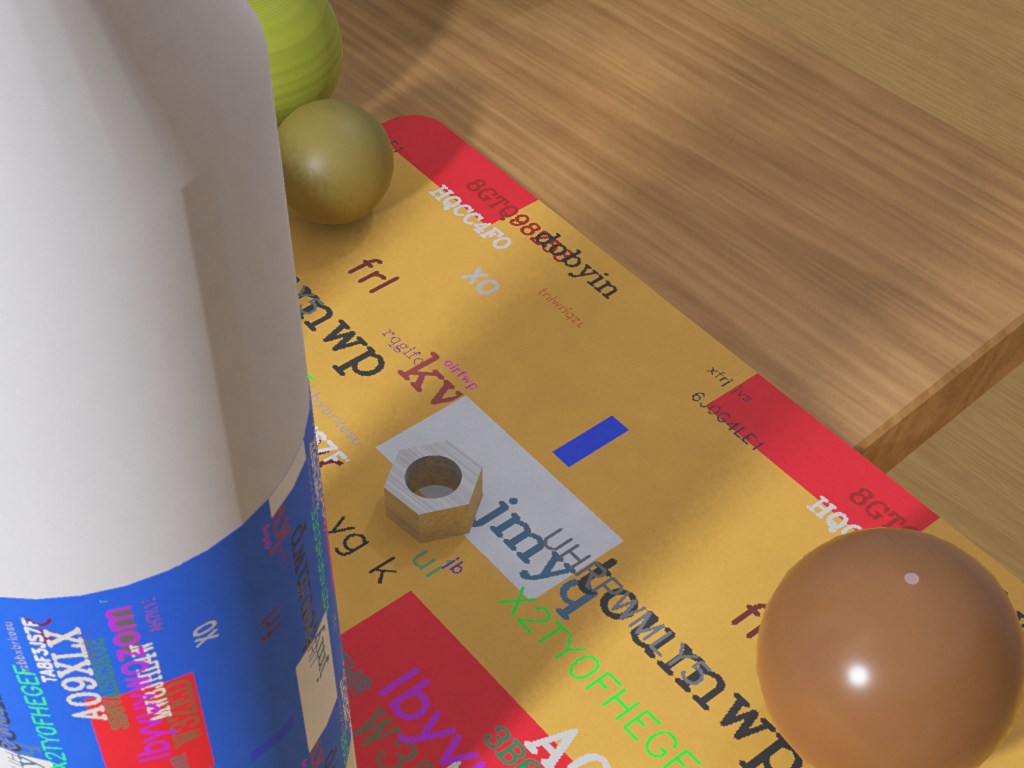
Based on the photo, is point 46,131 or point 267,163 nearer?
point 46,131

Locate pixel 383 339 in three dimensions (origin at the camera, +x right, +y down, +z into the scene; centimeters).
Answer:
(-4.2, -1.5, 55.8)

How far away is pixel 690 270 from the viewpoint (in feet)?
1.914

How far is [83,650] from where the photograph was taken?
305 millimetres

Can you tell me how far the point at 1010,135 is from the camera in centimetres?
214.0

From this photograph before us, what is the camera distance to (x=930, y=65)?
7.359ft

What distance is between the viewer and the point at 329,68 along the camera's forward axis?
60.6 centimetres

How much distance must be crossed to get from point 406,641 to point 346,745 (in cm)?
7.7

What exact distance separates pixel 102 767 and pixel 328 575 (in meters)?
0.060

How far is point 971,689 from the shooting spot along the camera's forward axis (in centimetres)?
40.0

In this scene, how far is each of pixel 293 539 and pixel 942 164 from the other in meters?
0.374

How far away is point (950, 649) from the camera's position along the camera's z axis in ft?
1.309

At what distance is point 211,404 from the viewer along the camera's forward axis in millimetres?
280

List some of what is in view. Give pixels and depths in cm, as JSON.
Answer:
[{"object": "nut", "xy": [429, 472], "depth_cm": 51.0}]

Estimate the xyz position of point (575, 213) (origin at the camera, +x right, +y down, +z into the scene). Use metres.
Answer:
(0.022, -0.060, 0.604)

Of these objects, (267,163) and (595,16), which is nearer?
(267,163)

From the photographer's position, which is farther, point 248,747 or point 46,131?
point 248,747

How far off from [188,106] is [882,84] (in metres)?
2.064
